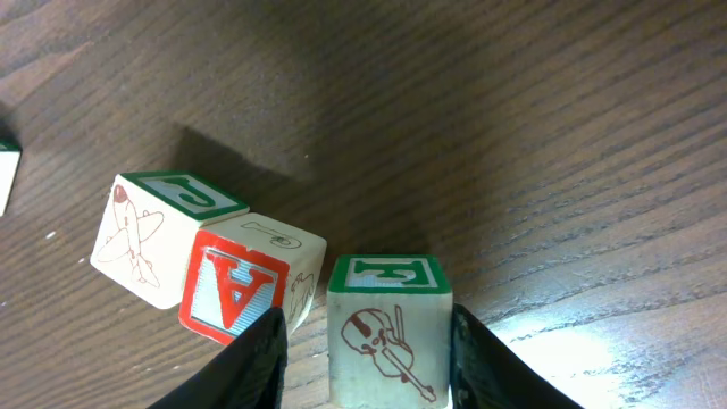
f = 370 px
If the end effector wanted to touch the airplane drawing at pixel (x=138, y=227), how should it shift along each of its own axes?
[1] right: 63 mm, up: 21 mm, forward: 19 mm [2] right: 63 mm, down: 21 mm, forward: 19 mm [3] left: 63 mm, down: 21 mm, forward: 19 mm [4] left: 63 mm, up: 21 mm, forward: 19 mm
4
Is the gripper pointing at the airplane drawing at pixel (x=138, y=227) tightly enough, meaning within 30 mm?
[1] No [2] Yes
1
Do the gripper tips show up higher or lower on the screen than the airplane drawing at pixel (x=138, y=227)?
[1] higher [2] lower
2
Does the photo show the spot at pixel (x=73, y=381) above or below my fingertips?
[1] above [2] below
2
